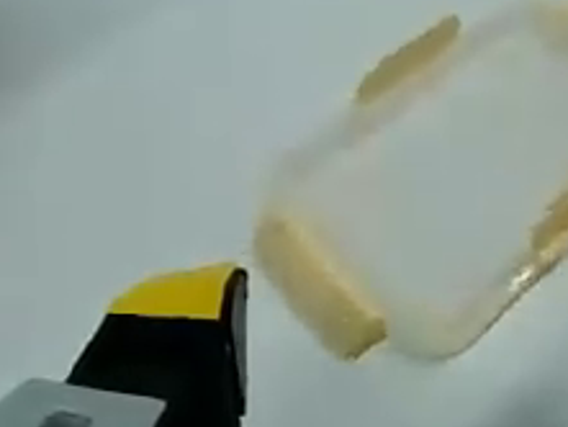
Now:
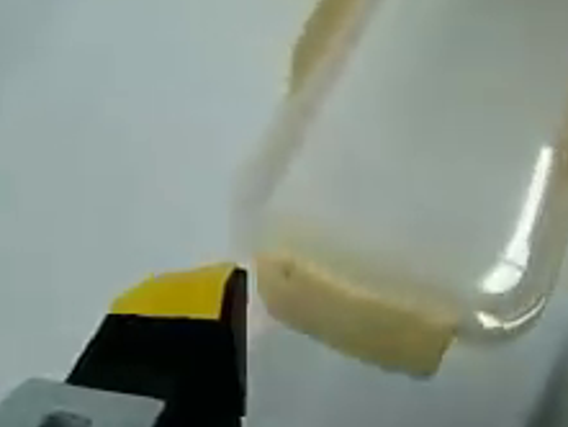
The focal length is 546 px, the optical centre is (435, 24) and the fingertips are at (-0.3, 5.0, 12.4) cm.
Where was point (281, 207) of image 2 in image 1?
[307, 190]
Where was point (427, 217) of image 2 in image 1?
[412, 240]
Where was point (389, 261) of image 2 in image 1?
[367, 258]
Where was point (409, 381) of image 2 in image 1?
[337, 359]
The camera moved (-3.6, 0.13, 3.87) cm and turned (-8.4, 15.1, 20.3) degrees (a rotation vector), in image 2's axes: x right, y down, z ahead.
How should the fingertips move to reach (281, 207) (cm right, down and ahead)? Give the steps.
Match in image 1: (307, 190)
Lens distortion: too large to triangulate
Depth by eye ≈ 17.6 cm
Right of the camera ≈ -5.3 cm
Down from the camera ≈ 6.3 cm
Offset = (right, down, depth) - fingertips = (-5.3, 6.3, 17.6) - (-0.3, 5.0, 12.4) = (-5.0, 1.3, 5.2) cm
Between the fingers? no
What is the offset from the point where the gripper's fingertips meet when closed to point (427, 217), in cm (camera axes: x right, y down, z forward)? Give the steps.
Match in image 1: (412, 240)
Lens distortion: large, but it mostly cancels out here
Corrected for the turn = (412, 240) rotated by (8.4, -15.1, -20.3) degrees = (333, 178)
Shift in x = 333 - 427 = -94 px
Pixels from centre = 333 - 435 = -102 px
Depth = (focal length · move right - pixels from centre · move ahead) / shift = (546 · (-3.6) - (-102) · 3.87) / (-94) = (-1965.6 - (-394.74)) / (-94) = -1570.86 / (-94) = 16.7 cm
Right of the camera ≈ -0.3 cm
Down from the camera ≈ 6.2 cm
Offset = (right, down, depth) - fingertips = (-0.3, 6.2, 16.7) - (-0.3, 5.0, 12.4) = (0.0, 1.2, 4.3) cm
Between the fingers? no
